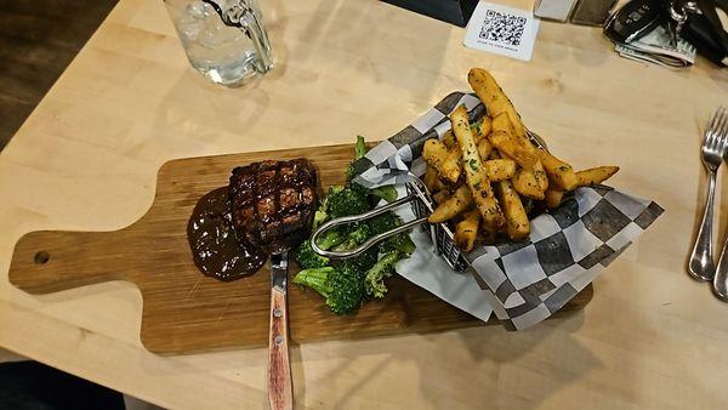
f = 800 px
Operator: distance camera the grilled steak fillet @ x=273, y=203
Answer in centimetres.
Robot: 64
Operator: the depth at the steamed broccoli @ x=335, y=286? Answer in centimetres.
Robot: 62
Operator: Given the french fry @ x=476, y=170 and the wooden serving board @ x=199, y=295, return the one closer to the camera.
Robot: french fry
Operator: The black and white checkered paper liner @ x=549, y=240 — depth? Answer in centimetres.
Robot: 57
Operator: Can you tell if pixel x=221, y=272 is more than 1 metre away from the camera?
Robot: No.
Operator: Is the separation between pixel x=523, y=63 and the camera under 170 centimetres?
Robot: Yes.
